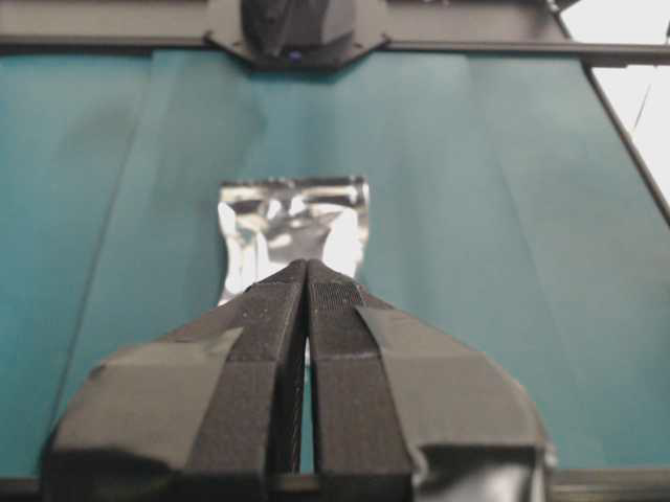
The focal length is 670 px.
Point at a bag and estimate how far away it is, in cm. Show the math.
Position in the image: (293, 225)
Endpoints: (224, 242), (367, 237)
Apparent size = √((367 - 224)² + (242 - 237)²) = 143 px
Actual size ≈ 12.0 cm
Depth = focal length · actual size / apparent size = 670 · 12.0 / 143 = 56.2 cm
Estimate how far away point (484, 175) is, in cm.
63.4
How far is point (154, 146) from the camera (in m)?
0.650
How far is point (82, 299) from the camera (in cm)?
50.9
